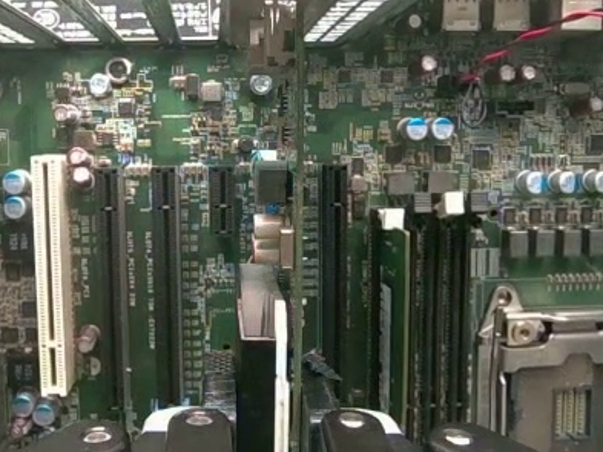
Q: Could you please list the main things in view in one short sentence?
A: A green circuit board with black slots, a cream-coloured slot, small cylindrical components, a metal-framed socket, a red wire and black gripper parts are in view.
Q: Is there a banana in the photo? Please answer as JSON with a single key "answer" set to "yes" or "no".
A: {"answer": "no"}
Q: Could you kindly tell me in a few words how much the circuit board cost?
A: Can't tell from the photo.
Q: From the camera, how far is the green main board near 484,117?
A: Roughly 9.1 in from the viewpoint.
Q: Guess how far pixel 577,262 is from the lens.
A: It's roughly 9.7 in from the lens.
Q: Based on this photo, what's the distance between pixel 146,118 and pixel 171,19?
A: Best guess: 2.2 in.
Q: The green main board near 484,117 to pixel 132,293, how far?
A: ~5.8 in
